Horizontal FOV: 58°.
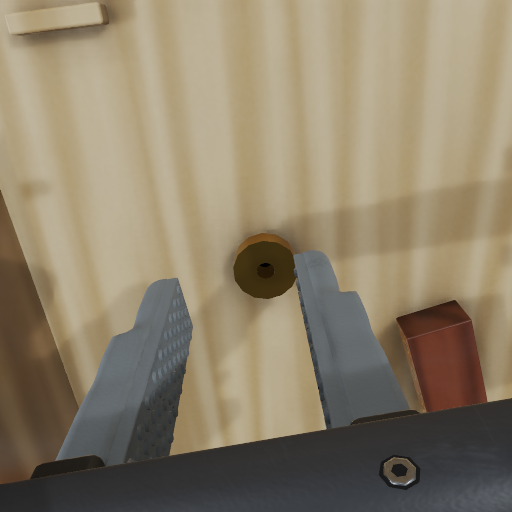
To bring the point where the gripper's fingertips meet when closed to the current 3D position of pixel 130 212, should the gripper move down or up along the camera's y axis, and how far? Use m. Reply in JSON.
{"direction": "up", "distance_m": 0.028}

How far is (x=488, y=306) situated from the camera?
197 millimetres

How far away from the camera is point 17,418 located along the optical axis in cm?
22.9

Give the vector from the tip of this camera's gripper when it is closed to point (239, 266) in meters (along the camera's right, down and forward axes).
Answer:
(-0.001, -0.008, 0.023)

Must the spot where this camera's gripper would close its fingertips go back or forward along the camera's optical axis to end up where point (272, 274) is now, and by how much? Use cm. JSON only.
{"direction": "forward", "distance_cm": 2.6}

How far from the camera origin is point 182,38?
5.97 inches

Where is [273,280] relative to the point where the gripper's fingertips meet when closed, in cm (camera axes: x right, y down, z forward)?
(1.2, -0.2, 2.6)

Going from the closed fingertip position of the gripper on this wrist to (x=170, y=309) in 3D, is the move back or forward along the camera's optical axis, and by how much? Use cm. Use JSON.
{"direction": "back", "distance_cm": 1.9}

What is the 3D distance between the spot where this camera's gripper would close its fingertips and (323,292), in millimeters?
39

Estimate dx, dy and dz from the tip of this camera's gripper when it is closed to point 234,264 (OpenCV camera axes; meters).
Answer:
(-0.003, -0.008, 0.023)

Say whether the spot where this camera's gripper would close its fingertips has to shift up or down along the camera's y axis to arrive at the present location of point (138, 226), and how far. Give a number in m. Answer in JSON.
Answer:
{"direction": "up", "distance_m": 0.023}

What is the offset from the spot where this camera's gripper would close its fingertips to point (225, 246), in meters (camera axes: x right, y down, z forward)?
(-0.007, -0.015, 0.031)

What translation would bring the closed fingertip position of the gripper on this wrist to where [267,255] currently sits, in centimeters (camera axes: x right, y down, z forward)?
(0.9, -1.2, 2.2)

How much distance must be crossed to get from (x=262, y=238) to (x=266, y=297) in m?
0.02

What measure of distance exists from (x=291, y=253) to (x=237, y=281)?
0.078ft

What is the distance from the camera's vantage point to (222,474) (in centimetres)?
6.0

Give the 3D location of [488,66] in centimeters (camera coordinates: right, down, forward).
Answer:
(7.9, -6.4, 15.7)

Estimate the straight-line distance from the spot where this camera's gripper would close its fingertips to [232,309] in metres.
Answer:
0.04

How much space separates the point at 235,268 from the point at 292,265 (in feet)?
0.07

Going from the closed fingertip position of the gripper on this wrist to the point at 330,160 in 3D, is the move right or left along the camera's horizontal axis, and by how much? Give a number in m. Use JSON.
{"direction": "right", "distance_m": 0.032}
